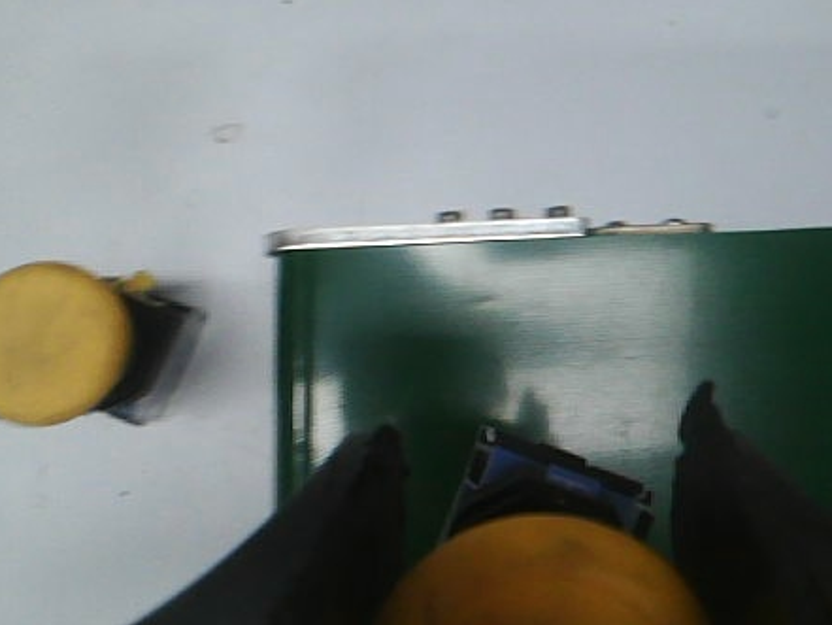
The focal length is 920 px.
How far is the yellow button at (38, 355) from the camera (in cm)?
20.8
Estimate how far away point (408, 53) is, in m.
0.31
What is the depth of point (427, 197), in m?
0.30
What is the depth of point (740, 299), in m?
0.24
